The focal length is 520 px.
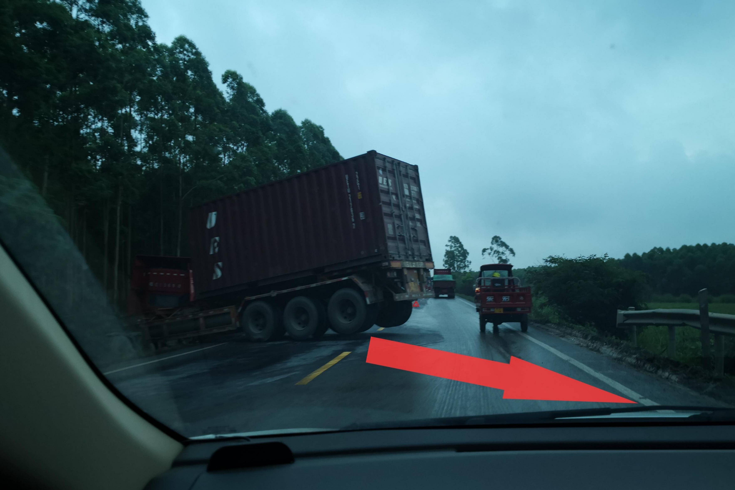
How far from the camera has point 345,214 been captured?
12.9 m

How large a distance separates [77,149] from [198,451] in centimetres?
347

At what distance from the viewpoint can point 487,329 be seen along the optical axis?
45.6 ft

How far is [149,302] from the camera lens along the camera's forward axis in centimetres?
1495

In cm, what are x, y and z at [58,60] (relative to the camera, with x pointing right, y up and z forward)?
(-223, 133, 377)

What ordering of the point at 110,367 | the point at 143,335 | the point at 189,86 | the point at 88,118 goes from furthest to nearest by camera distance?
the point at 189,86
the point at 143,335
the point at 88,118
the point at 110,367

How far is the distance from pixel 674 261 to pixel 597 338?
6.31 metres

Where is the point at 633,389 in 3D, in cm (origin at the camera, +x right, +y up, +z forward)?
(302, -165, 595)

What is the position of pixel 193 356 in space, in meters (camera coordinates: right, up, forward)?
(-3.60, -2.31, 10.85)

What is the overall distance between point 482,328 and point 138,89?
10217 millimetres

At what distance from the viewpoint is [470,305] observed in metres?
25.8

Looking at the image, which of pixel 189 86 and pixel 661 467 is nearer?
pixel 661 467

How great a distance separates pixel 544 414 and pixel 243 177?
64.7 feet

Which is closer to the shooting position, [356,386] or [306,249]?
[356,386]

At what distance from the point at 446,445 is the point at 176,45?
2334 centimetres

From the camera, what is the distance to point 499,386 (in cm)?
621

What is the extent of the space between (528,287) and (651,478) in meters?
12.0

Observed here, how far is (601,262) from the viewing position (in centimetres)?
1666

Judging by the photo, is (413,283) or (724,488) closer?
(724,488)

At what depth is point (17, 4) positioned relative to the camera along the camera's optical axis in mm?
2814

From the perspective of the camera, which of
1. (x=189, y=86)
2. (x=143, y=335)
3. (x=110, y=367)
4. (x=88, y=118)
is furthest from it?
(x=189, y=86)

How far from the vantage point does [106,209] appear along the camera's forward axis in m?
9.06

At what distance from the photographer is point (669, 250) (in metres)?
17.3
